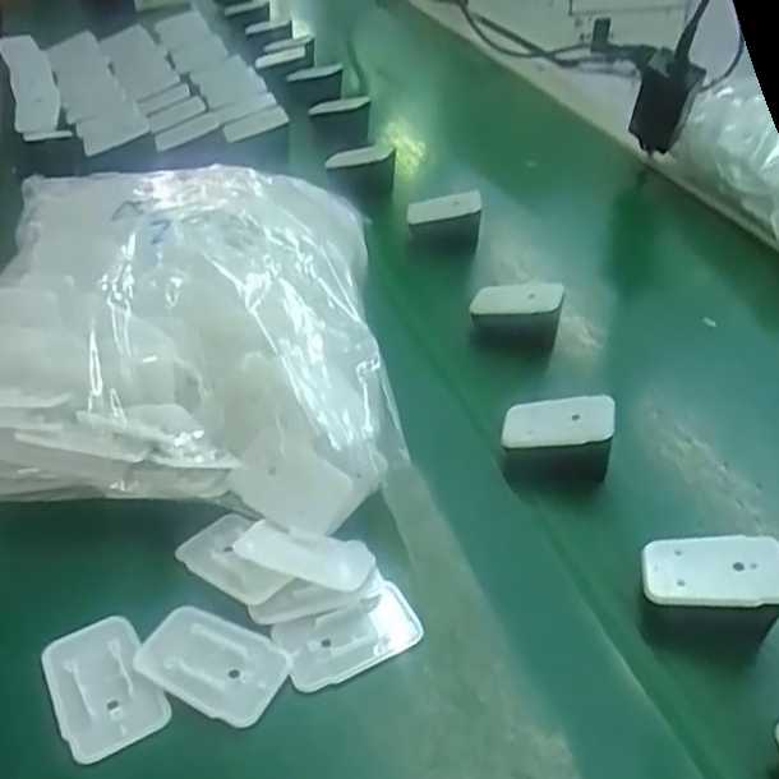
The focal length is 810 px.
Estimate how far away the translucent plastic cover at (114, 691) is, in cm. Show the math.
Endpoints: (74, 632), (127, 746)
Real size ≈ 5.9 cm
Size in pixels = sqrt((127 - 74)^2 + (746 - 632)^2) = 126 px
Depth = focal length * real size / size in pixels = 810 * 5.9 / 126 = 37.9 cm
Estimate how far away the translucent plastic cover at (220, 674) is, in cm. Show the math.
Endpoints: (157, 627), (272, 700)
Real size ≈ 6.6 cm
Size in pixels = sqrt((272 - 157)^2 + (700 - 627)^2) = 136 px
Depth = focal length * real size / size in pixels = 810 * 6.6 / 136 = 39.3 cm
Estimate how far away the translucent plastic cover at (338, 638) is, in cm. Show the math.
Endpoints: (289, 674), (421, 622)
Real size ≈ 7.1 cm
Size in pixels = sqrt((421 - 289)^2 + (674 - 622)^2) = 142 px
Depth = focal length * real size / size in pixels = 810 * 7.1 / 142 = 40.5 cm
